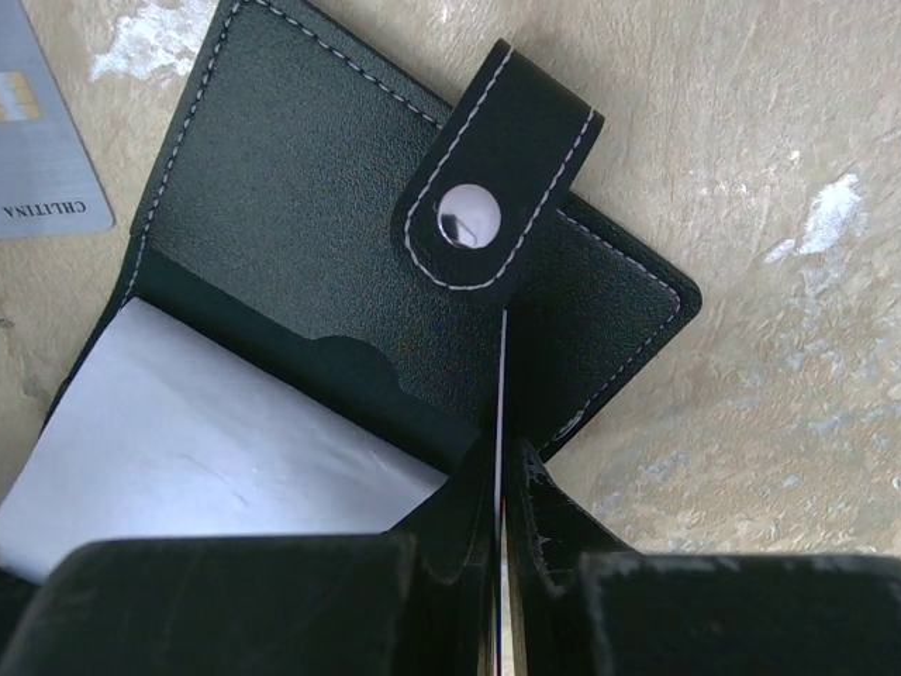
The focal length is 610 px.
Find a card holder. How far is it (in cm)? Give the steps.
Pixel: (265, 259)
Edge pixels: (153, 173), (641, 366)
Apparent span = √((641 - 153)² + (366 - 173)²) = 525 px
Real span ≈ 10.9 cm
Depth = focal length · real span / apparent span = 610 · 10.9 / 525 = 12.7 cm
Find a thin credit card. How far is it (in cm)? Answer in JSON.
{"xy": [24, 189], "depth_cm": 12.4}
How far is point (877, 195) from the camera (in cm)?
11.7
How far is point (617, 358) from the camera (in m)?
0.136
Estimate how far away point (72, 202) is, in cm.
12.5
